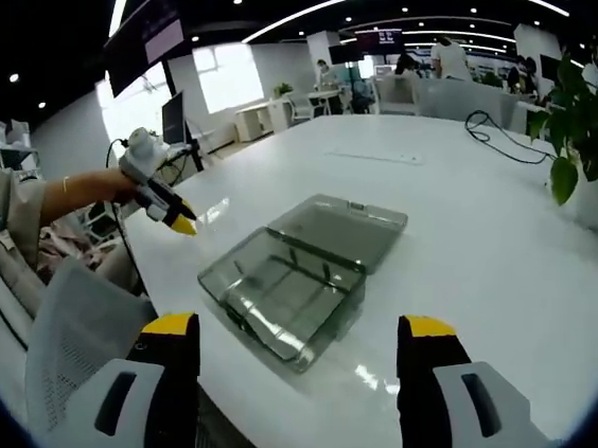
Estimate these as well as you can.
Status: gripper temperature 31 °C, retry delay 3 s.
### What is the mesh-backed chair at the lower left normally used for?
It is normally used for sitting on.

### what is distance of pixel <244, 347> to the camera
Approx. 0.21 m

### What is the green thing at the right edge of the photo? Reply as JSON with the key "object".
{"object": "plant"}

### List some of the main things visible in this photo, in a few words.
Open clear case, white table, plant, monitors, chair, gripper fingers

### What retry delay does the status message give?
The retry delay is 3 s.

